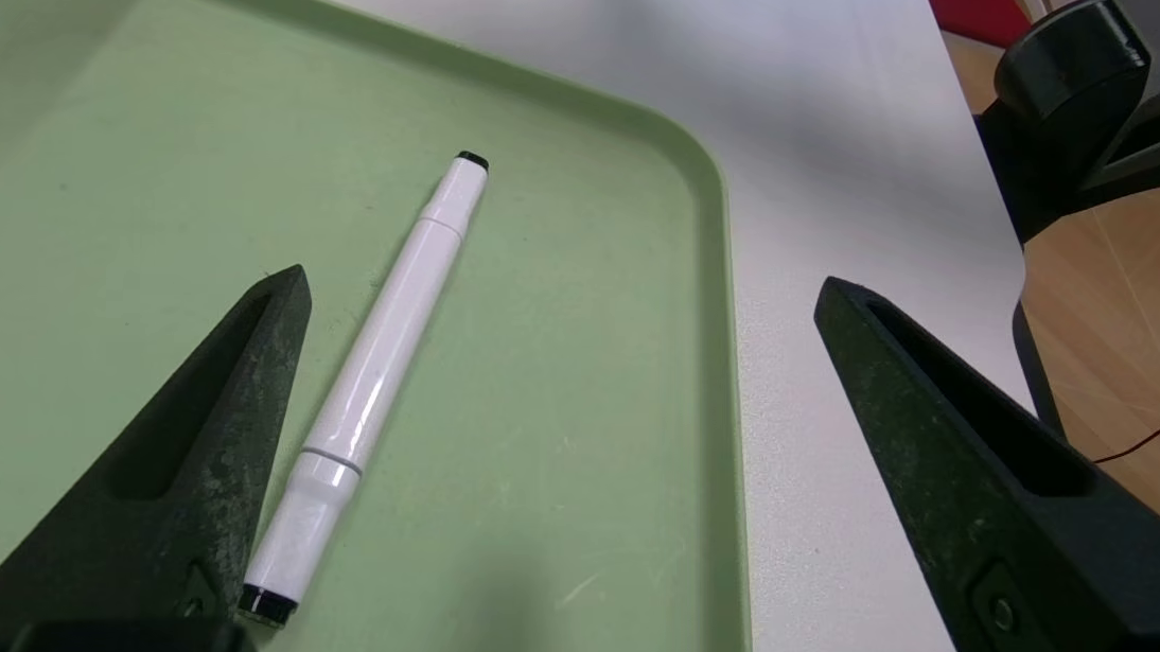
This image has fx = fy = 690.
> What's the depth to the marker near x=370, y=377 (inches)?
6.9 inches.
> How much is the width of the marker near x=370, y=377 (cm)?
1.6 centimetres.
